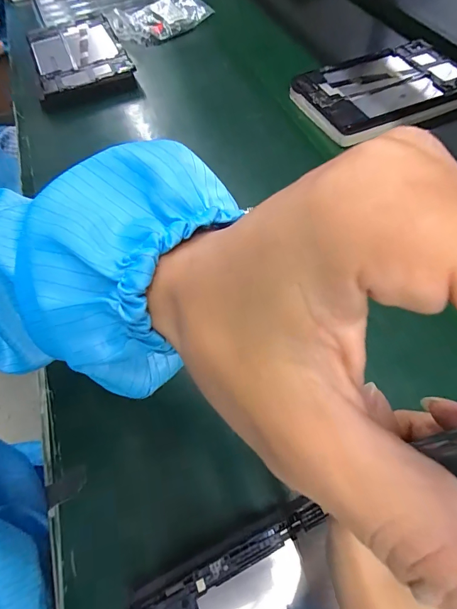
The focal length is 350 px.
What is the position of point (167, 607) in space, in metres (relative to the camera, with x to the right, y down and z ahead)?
(-0.038, 0.189, 0.237)

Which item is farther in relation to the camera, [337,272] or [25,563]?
[25,563]

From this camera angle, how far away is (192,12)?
0.64 metres

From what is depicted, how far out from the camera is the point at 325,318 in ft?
0.23

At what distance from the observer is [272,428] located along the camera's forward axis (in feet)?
0.24

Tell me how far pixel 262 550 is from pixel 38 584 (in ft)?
0.51

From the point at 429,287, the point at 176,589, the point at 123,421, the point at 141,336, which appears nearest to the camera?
the point at 429,287

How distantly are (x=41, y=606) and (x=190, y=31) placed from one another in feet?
2.68

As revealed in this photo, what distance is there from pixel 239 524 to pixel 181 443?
0.252ft

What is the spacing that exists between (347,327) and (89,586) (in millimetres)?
313

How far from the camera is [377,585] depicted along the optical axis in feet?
0.44

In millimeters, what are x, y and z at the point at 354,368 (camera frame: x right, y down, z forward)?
(27, 13, 75)

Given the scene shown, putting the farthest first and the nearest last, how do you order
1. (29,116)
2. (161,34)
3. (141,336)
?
(161,34) → (29,116) → (141,336)

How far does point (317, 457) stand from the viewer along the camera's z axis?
68 millimetres

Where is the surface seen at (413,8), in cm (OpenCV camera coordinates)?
(53.5, -85.3, 94.4)

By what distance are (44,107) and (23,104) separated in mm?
29

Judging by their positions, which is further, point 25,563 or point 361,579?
point 25,563

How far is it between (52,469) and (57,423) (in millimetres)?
36

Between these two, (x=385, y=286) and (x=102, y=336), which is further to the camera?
(x=102, y=336)

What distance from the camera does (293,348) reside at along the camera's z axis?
0.238 feet

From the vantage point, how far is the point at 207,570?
245 millimetres

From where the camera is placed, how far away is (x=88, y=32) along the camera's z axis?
2.002 ft

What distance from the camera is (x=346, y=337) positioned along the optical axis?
71 mm
